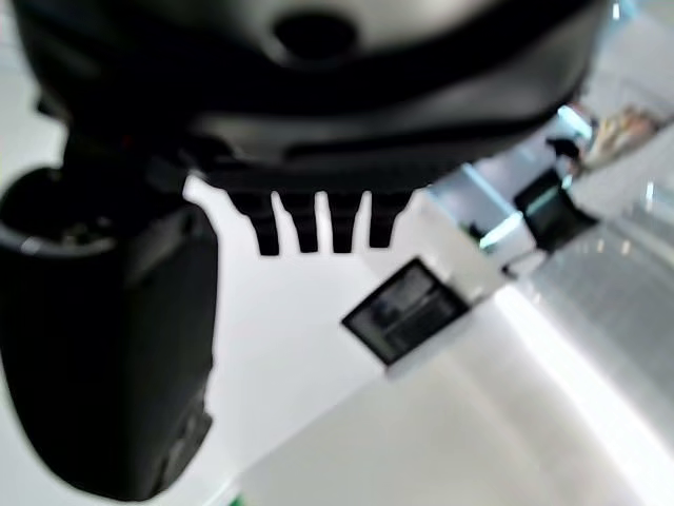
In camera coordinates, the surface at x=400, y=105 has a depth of 4.8cm.
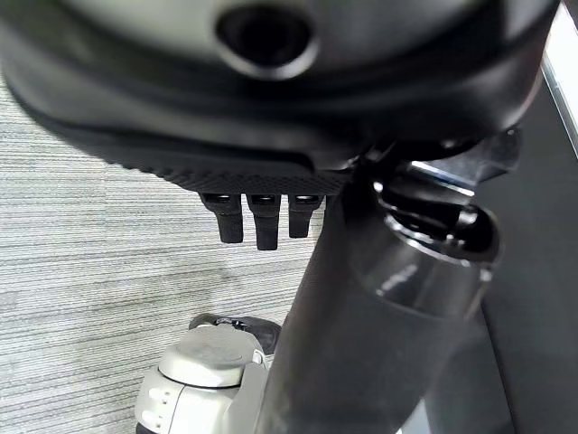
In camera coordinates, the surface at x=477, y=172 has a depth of 7.3cm.
